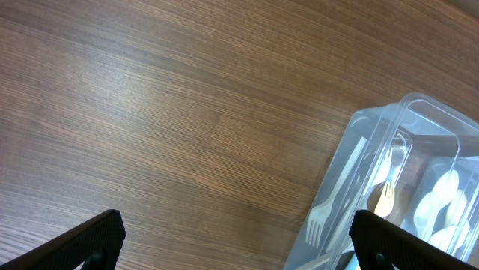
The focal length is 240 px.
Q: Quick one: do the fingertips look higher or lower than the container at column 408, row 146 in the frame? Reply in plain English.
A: The fingertips are lower in the frame.
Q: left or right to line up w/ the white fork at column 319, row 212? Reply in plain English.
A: To grasp the white fork at column 319, row 212, the jaws have to slide right.
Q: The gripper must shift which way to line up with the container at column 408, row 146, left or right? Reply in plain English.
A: To center on the container at column 408, row 146, the arm must translate right.
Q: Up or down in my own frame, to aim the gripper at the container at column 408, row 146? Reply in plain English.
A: For pointing at the container at column 408, row 146, the required vertical shift in the tool frame is down.
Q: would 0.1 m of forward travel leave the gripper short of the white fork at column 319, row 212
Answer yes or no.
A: yes
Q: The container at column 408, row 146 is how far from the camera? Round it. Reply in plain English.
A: The estimated depth of the container at column 408, row 146 from the camera is 0.36 m.
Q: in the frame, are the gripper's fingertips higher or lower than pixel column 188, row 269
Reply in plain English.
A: The gripper's fingertips are higher in the frame.
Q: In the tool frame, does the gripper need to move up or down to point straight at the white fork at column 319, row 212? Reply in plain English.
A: In the end effector's frame, the vertical direction toward the white fork at column 319, row 212 is down.
